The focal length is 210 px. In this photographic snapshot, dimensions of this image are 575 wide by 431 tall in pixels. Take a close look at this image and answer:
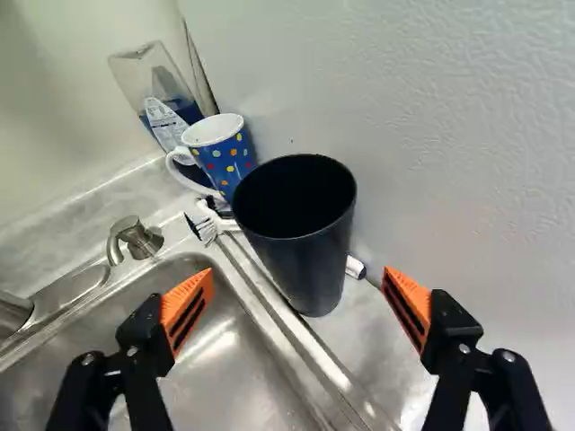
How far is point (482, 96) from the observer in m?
0.094

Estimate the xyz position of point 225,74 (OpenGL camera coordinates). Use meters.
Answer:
(-0.095, 0.198, -0.282)

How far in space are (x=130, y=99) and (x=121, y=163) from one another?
0.122 meters

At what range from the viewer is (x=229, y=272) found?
31.3 cm

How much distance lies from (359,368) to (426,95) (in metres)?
0.236

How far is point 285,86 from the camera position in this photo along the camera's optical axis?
0.199 m

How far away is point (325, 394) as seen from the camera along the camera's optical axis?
20.5cm

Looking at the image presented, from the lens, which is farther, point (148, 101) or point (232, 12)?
point (148, 101)

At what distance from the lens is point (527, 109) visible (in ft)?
0.277

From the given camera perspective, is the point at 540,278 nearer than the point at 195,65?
Yes

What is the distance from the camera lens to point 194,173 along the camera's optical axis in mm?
368

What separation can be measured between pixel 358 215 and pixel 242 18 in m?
0.214

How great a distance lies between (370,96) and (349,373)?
0.243 meters

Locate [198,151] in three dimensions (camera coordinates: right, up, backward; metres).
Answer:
(-0.129, 0.095, -0.279)

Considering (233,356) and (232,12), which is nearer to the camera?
(232,12)

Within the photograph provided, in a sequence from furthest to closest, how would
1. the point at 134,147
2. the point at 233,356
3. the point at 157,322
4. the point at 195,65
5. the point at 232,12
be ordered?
1. the point at 233,356
2. the point at 134,147
3. the point at 195,65
4. the point at 232,12
5. the point at 157,322

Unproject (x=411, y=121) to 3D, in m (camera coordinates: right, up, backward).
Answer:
(0.068, 0.061, -0.126)

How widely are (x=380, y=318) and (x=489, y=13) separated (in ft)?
0.821

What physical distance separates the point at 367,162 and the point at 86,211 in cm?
44.6

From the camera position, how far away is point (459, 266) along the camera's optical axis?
156 millimetres

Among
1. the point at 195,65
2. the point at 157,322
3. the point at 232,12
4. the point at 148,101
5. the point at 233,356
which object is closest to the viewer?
the point at 157,322

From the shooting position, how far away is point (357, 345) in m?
0.228

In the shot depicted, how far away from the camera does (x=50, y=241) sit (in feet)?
1.103
